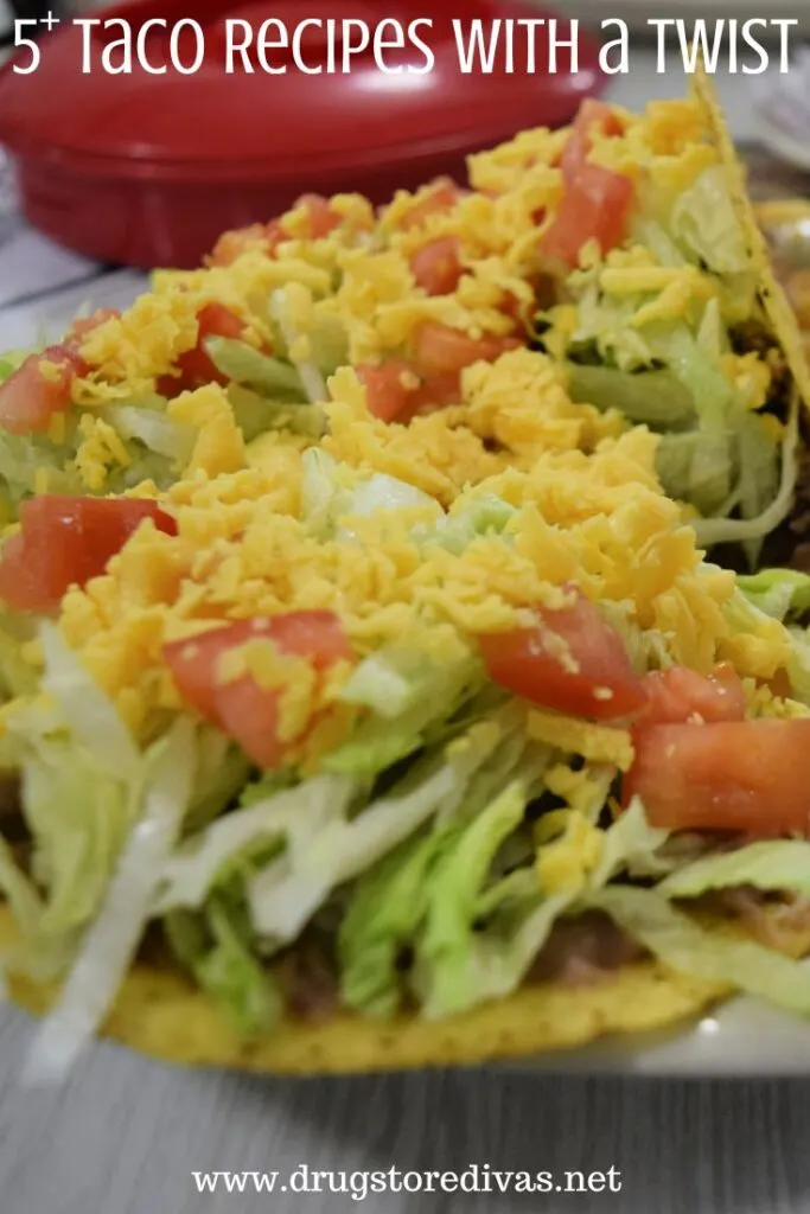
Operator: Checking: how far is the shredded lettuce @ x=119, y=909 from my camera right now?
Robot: 201 mm or so.
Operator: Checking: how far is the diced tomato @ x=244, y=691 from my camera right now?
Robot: 205 mm or so.
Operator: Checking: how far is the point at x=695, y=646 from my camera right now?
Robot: 238 mm or so.
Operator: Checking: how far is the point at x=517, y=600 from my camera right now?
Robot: 220 mm or so.
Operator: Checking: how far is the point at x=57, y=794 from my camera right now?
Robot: 207 mm or so.
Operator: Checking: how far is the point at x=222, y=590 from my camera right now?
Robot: 215 mm or so.
